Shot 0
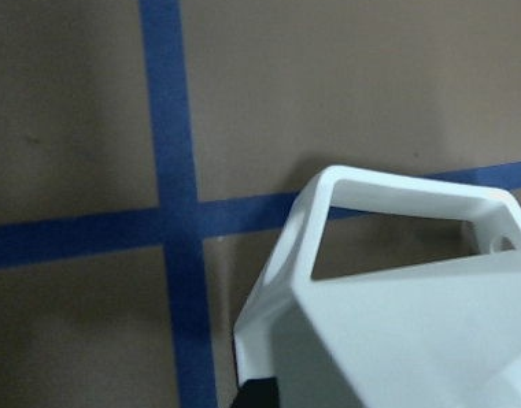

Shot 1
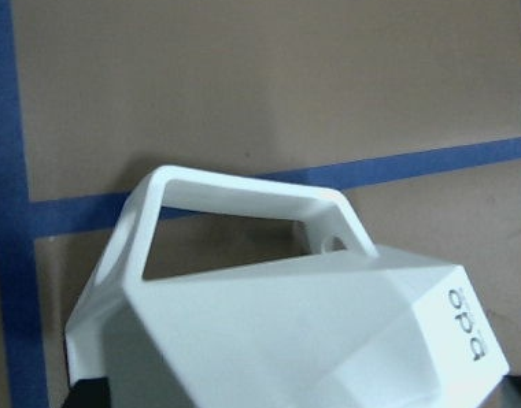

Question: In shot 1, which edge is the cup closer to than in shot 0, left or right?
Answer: left

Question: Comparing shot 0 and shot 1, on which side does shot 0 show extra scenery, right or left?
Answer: left

